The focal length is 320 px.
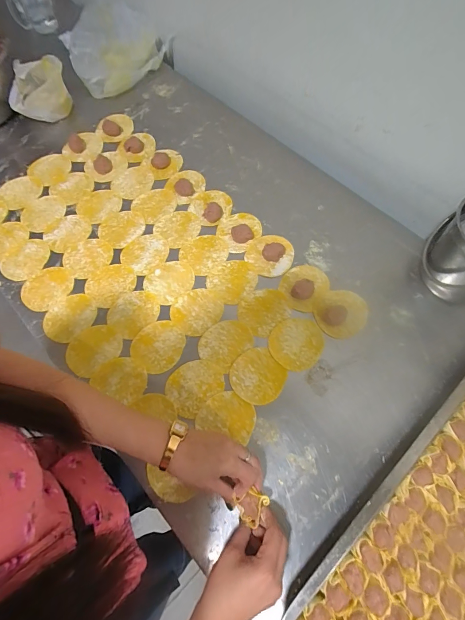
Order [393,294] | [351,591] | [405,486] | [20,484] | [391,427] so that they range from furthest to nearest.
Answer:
[393,294] > [391,427] > [405,486] > [351,591] > [20,484]

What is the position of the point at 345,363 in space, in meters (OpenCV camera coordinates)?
(0.174, 0.082, 0.487)

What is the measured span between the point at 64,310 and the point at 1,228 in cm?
22.6

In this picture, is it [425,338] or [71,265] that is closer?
[425,338]

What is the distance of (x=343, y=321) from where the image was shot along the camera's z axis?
19.67 inches

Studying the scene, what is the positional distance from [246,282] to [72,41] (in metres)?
0.73

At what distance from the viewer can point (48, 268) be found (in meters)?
0.56

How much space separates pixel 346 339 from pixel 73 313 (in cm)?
44.7

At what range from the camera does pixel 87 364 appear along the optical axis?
1.634 feet

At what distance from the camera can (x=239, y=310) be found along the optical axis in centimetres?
52.5

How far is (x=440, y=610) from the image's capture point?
348mm

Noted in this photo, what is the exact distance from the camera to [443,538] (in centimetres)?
37.0

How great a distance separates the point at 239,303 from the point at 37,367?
298 mm

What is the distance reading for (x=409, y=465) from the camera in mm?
386

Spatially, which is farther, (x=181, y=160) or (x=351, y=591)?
(x=181, y=160)

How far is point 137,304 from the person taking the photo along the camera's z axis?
1.758ft

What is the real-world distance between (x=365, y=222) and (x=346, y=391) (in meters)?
0.31

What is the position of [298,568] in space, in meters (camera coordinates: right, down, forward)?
(0.080, 0.313, 0.392)

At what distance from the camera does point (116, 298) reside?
0.54 metres

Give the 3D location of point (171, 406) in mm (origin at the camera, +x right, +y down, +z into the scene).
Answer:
(-88, 139, 466)

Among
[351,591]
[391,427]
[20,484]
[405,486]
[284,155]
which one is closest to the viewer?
[20,484]

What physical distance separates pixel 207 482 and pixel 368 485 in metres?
0.21
